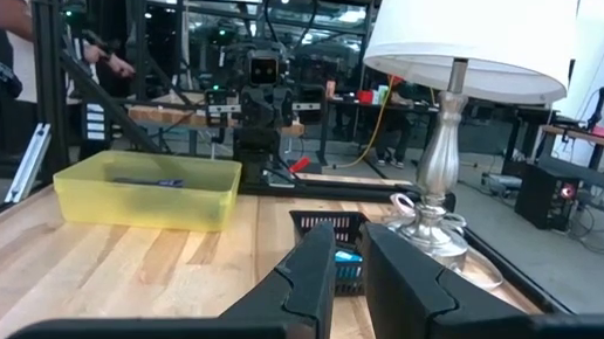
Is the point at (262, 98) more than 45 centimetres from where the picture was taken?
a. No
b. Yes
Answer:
b
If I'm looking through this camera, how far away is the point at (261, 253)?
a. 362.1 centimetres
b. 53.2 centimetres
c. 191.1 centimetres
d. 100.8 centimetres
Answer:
b
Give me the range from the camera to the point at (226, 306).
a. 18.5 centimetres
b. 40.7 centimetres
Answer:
b
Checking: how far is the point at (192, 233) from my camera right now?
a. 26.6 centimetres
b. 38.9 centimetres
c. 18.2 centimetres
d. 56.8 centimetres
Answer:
d
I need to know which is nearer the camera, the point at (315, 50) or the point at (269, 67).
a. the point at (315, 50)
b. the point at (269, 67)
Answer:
b
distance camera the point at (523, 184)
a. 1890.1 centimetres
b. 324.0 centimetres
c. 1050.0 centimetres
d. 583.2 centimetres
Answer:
b
